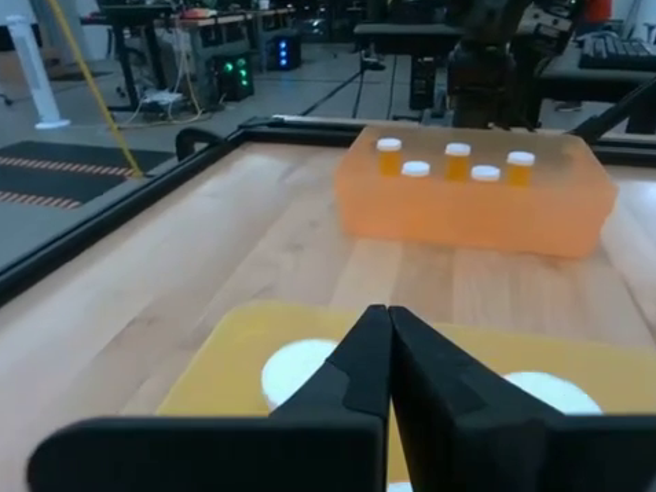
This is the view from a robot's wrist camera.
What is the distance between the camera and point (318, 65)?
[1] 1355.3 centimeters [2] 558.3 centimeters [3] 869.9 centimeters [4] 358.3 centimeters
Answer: 2
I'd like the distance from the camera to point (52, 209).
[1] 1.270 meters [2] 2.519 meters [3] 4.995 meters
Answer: 2
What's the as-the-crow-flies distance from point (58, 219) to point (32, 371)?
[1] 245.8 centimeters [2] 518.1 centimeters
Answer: 1
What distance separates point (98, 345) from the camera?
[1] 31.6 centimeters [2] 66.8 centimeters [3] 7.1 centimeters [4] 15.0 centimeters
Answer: 1
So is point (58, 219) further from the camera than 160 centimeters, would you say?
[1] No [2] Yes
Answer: 2
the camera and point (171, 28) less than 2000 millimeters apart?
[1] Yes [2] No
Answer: 2
